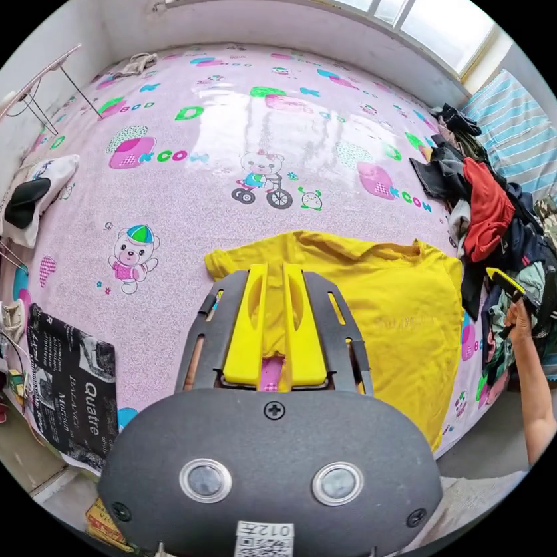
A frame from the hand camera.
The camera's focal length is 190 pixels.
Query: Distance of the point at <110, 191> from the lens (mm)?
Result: It's 291 millimeters away.
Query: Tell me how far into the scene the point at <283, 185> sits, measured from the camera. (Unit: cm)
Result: 36.6 centimeters or so.
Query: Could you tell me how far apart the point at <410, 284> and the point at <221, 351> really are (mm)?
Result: Straight line: 448 millimeters.
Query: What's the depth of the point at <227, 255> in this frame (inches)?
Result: 12.1 inches, roughly.
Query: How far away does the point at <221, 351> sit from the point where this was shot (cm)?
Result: Roughly 7.0 centimeters from the viewpoint.
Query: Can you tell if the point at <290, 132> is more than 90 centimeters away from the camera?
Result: Nope.
